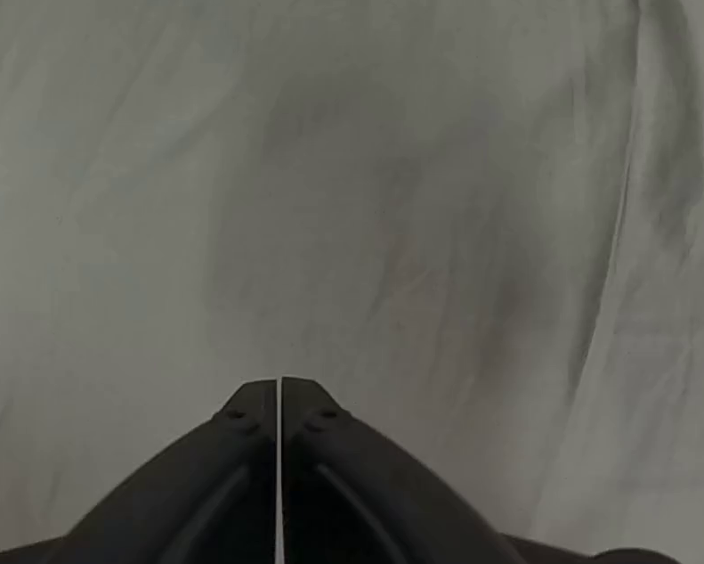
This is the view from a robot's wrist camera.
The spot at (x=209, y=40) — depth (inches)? 8.3 in.
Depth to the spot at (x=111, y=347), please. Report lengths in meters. 0.196 m.
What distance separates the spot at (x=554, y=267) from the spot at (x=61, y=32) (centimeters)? 30.2 cm.
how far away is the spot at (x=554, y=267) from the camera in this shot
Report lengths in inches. 6.0 in.
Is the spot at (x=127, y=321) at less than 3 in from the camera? No.
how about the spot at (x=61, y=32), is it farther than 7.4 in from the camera Yes.
